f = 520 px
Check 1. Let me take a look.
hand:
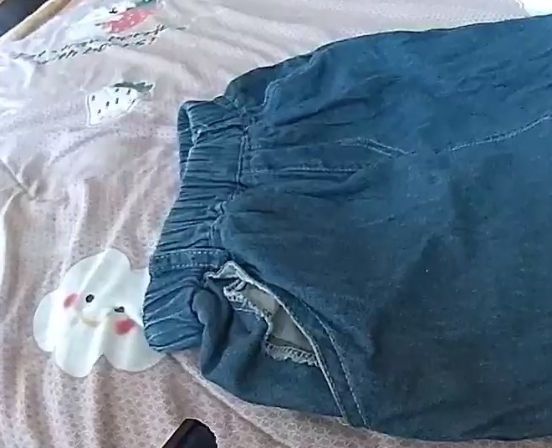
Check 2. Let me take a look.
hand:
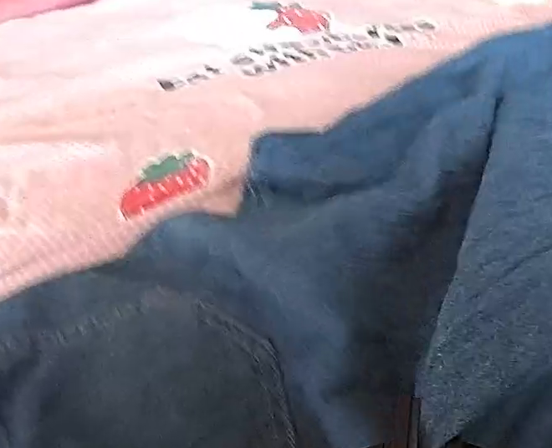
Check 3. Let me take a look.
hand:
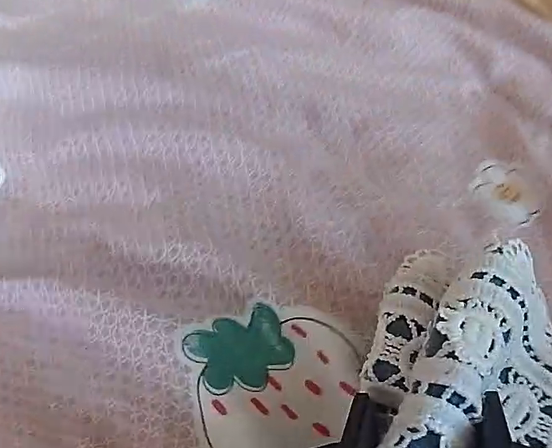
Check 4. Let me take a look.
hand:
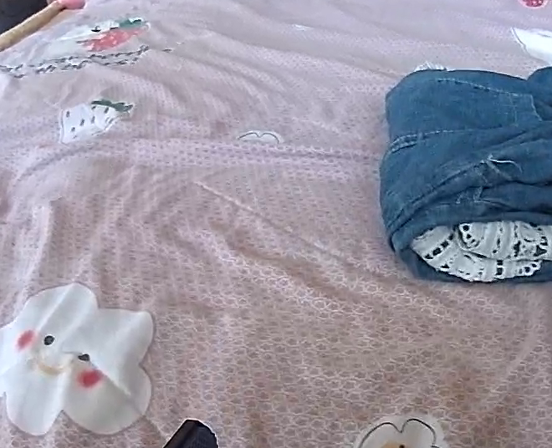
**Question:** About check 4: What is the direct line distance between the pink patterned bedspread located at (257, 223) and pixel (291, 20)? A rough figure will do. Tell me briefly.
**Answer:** About 38 centimetres.

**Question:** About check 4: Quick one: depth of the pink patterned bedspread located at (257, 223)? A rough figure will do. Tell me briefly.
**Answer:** Estimated at 27 centimetres.

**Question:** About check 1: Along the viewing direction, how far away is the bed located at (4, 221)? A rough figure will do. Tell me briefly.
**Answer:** 34 centimetres from the camera.

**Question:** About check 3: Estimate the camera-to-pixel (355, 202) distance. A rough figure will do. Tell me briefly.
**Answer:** It's 19 centimetres away.

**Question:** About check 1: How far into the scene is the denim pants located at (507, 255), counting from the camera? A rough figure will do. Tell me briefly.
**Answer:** The camera is 22 centimetres from the denim pants located at (507, 255).

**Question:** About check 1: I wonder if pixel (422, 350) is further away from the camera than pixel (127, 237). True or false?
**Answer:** false

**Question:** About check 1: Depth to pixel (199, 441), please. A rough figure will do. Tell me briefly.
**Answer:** It's about 10 centimetres away.

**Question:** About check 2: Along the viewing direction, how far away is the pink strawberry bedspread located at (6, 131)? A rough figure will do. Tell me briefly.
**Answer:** 40 centimetres, roughly.

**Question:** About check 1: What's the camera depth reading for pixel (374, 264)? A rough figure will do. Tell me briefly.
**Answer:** I'd estimate 23 centimetres.

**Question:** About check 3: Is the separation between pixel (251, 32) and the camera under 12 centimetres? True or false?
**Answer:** false

